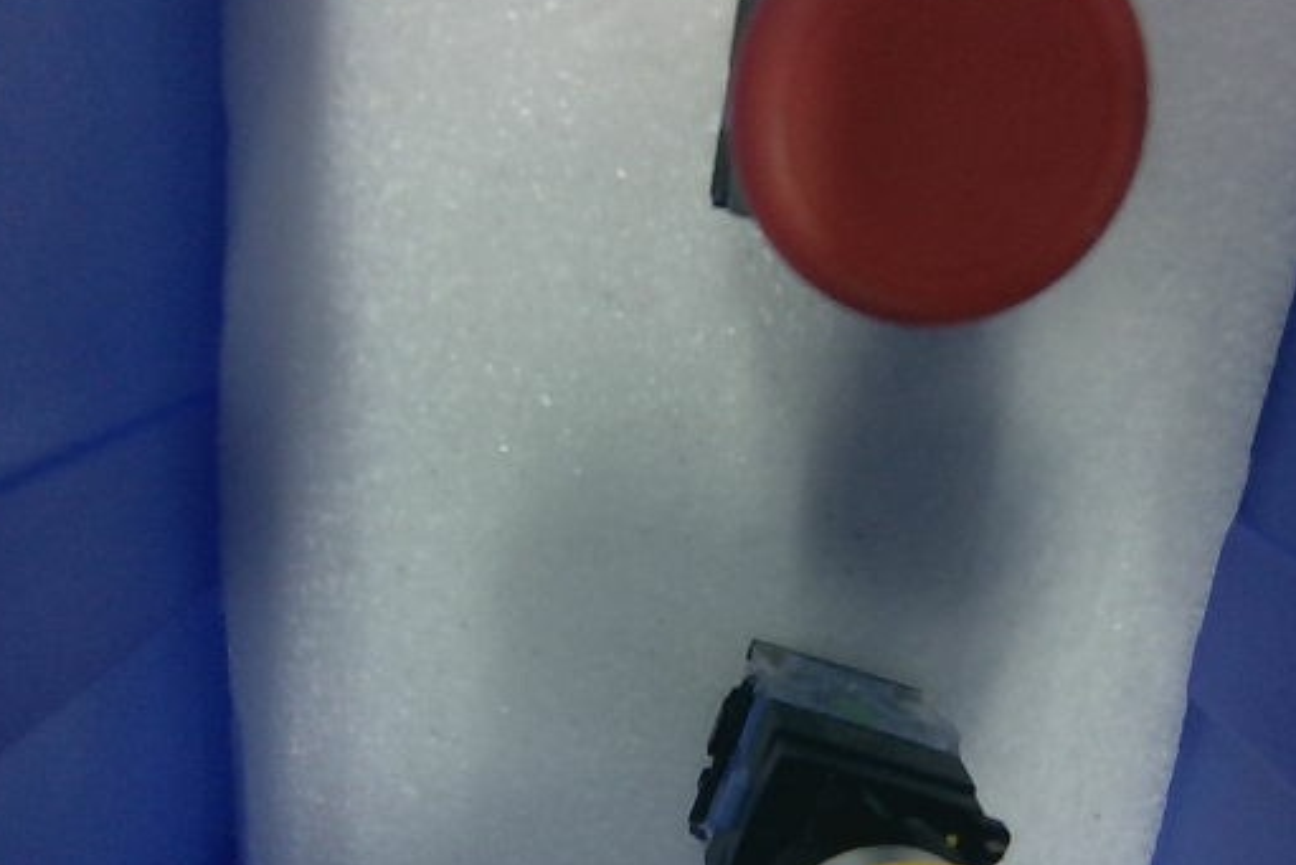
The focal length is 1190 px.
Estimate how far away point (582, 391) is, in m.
0.209
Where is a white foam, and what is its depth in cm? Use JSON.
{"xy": [559, 447], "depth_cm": 21.1}
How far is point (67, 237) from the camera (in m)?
0.155
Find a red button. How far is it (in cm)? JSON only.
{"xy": [942, 112], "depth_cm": 10.5}
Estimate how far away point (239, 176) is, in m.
0.194
